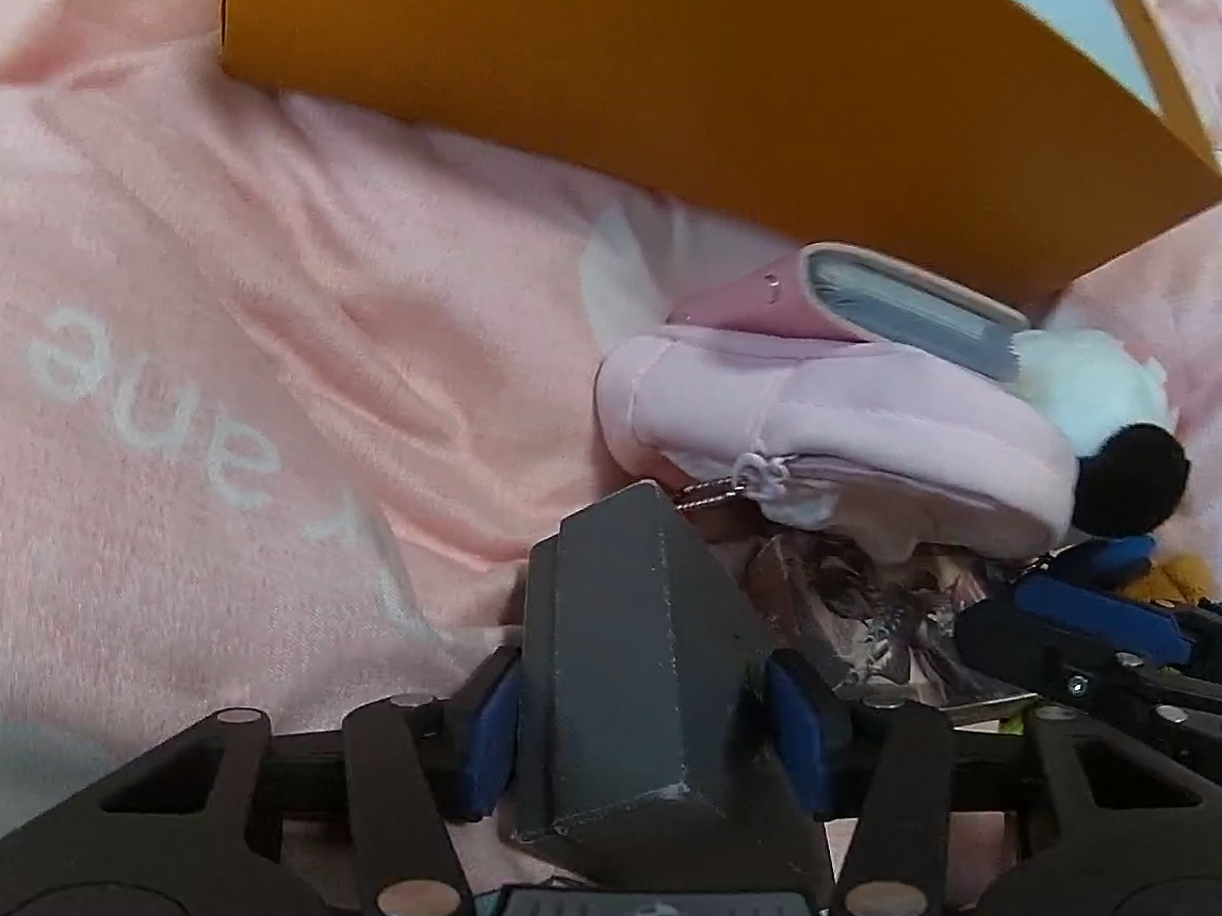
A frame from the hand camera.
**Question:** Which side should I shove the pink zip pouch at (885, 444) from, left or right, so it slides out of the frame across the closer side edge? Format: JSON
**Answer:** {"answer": "left"}

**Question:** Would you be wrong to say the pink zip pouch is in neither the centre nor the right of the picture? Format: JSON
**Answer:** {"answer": "yes"}

